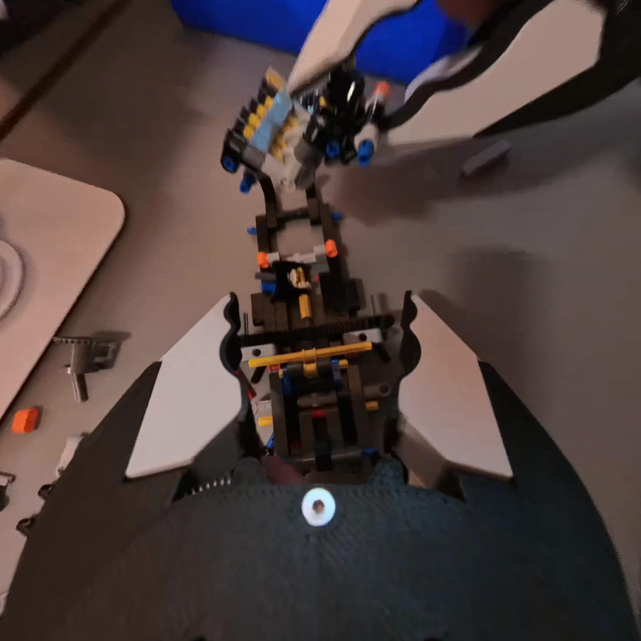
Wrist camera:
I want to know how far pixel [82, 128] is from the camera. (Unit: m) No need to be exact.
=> 0.25 metres
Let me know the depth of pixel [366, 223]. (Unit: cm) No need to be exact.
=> 20 centimetres
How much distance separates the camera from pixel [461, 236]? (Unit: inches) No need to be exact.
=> 8 inches
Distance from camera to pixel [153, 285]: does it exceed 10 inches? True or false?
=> false
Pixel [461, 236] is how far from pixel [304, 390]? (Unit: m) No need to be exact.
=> 0.16 metres
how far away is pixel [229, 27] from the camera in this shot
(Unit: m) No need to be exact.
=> 0.26 metres
